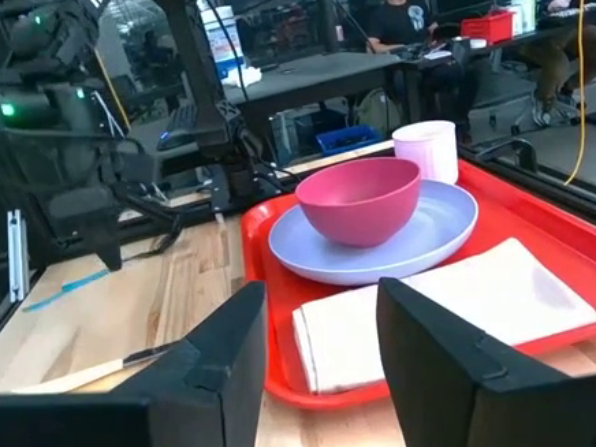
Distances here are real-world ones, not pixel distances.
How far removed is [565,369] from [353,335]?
16.0 cm

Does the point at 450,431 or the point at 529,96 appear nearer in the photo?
the point at 450,431

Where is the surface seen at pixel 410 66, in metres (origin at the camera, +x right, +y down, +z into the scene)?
(0.668, -0.938, 2.667)

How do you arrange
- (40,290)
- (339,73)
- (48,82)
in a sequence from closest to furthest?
1. (48,82)
2. (40,290)
3. (339,73)

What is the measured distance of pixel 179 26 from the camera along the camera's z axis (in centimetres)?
63.2

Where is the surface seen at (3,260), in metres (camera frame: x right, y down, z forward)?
(-0.513, 0.064, 0.744)

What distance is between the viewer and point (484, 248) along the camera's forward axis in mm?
497

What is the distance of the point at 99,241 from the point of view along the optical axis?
480 mm

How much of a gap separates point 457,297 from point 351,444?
172mm

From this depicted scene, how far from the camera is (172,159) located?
1084 mm

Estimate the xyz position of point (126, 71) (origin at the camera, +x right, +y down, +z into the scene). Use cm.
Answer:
(-144.8, -127.8, 365.0)

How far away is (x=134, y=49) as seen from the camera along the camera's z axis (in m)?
3.60

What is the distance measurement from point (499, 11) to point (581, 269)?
9.385 ft

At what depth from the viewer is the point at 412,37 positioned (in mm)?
3203

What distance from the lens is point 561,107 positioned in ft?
12.11

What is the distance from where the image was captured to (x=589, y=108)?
3723 millimetres

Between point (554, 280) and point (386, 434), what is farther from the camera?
point (554, 280)

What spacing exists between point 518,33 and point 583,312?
2963 mm

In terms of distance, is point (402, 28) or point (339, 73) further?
point (402, 28)

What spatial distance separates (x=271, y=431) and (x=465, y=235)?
274 millimetres

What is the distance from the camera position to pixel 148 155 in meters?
0.49

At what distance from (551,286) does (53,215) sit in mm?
445

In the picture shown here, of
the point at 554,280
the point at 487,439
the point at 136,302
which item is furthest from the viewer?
the point at 136,302
